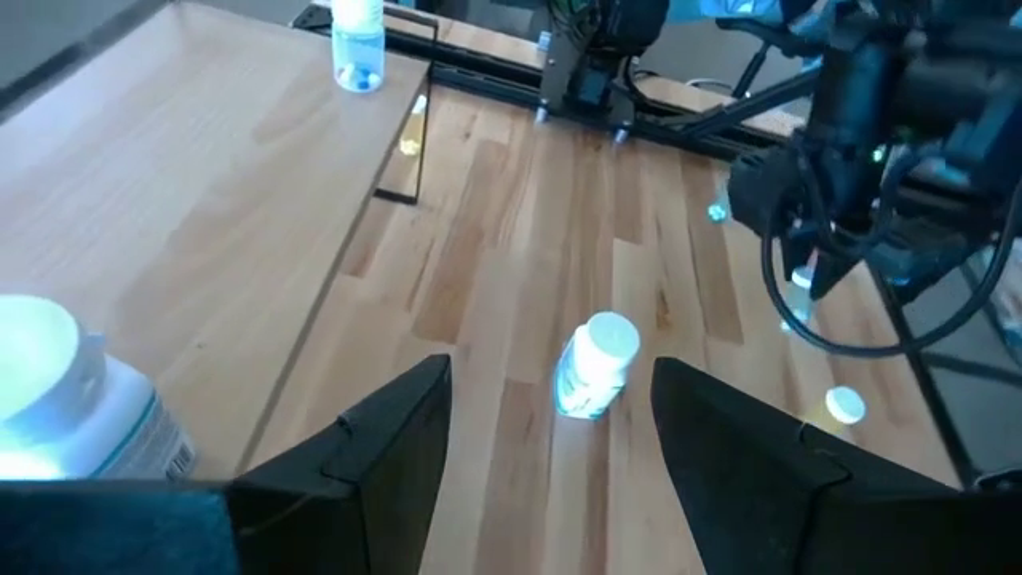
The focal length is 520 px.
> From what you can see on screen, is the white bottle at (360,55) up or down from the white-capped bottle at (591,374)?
up
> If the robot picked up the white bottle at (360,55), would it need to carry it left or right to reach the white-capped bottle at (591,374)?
right
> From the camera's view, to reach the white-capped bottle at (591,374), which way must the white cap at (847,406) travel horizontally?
left
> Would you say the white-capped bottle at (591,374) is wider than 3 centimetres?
yep
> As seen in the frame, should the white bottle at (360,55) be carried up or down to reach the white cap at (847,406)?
down
